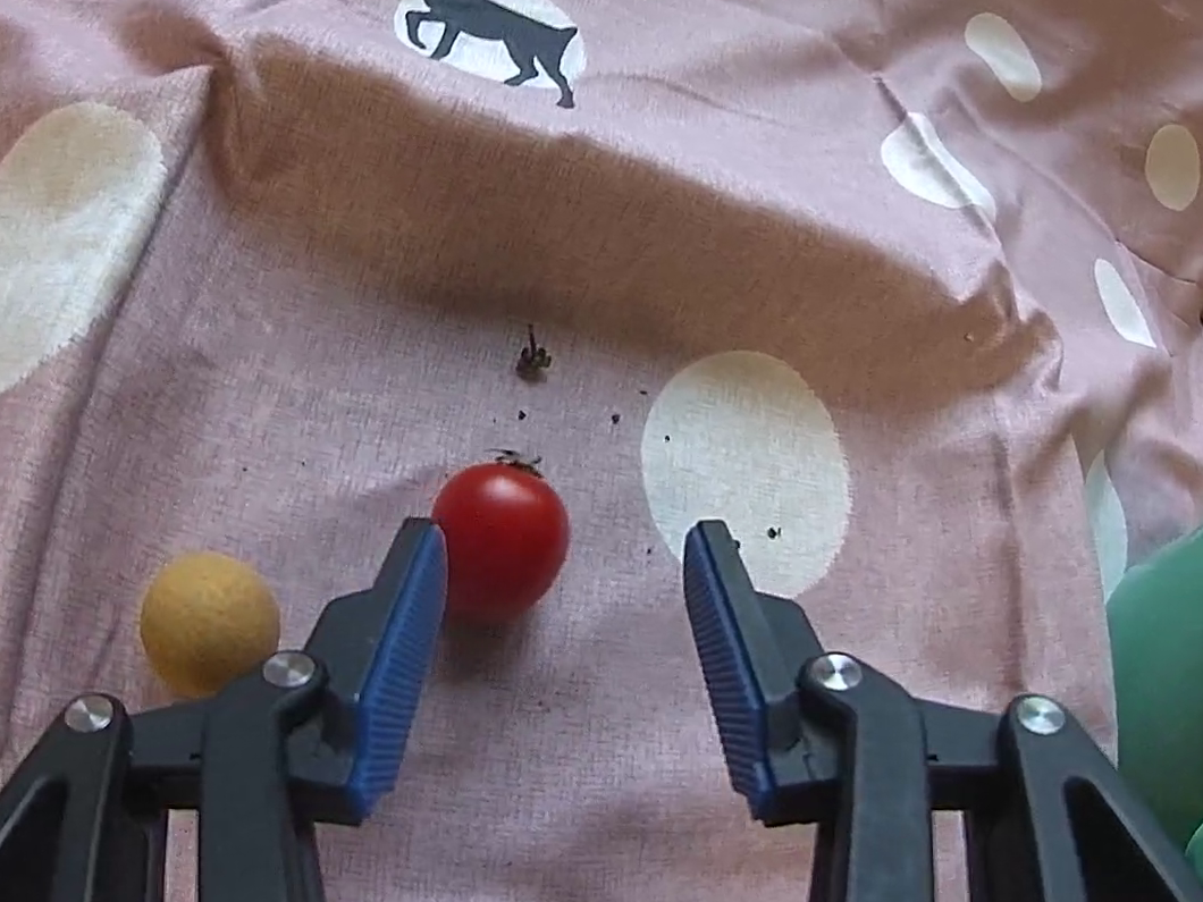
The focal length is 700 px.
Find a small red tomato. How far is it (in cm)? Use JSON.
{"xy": [502, 521], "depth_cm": 12.4}
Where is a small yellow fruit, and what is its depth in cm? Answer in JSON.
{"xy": [205, 613], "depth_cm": 9.9}
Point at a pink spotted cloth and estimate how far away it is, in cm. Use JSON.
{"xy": [92, 234], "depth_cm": 11.0}
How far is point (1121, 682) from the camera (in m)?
0.158
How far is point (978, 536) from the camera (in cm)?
18.1
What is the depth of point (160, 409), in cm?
12.1
